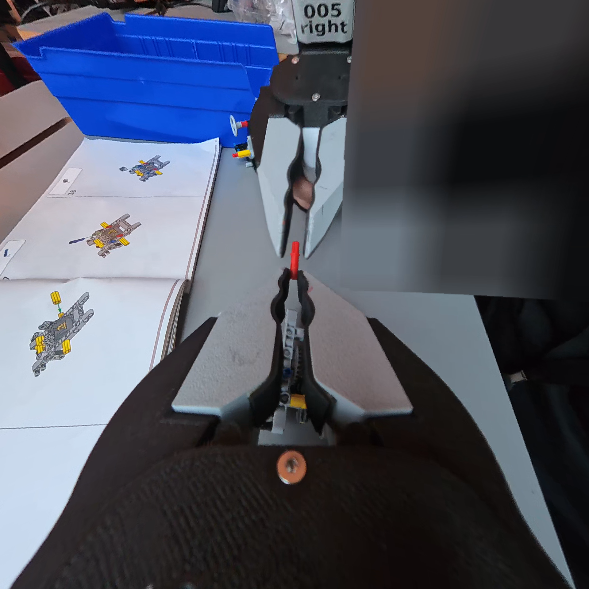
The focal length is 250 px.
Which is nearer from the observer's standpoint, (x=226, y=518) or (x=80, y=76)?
(x=226, y=518)

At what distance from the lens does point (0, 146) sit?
35.4 cm

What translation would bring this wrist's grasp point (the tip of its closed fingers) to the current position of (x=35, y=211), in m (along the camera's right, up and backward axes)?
(-0.288, 0.078, -0.122)

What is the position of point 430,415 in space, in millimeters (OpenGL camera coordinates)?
(35, -31, -63)

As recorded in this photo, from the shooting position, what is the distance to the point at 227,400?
6.6cm

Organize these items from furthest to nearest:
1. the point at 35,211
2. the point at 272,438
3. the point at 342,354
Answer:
the point at 35,211 > the point at 272,438 > the point at 342,354

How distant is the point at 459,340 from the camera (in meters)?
0.21

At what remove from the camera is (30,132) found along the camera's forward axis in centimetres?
38.2

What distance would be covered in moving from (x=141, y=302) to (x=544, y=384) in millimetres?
333

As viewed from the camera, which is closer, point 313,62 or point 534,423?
point 313,62

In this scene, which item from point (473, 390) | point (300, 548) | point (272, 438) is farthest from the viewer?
point (473, 390)

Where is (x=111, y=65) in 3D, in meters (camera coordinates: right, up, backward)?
(-0.221, 0.276, -0.299)

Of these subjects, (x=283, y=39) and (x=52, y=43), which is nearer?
(x=52, y=43)

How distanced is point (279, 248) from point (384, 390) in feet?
0.36

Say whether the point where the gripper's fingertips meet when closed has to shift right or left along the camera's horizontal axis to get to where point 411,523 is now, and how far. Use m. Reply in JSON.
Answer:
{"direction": "right", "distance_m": 0.020}

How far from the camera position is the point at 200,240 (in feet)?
0.86

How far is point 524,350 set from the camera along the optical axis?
0.735 ft

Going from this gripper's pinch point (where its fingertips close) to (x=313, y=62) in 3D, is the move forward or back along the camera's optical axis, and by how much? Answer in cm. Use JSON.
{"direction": "forward", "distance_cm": 2.9}

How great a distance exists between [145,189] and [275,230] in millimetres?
244

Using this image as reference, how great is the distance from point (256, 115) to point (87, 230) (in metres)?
0.22

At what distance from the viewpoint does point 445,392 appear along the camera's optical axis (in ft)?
0.23

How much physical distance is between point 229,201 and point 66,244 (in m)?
0.17

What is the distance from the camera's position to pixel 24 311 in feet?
0.65

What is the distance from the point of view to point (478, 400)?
18.4 cm

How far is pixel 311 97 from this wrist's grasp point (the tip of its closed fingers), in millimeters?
125

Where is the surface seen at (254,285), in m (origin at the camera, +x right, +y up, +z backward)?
(-0.038, 0.009, -0.235)

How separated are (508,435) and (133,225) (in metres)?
0.38
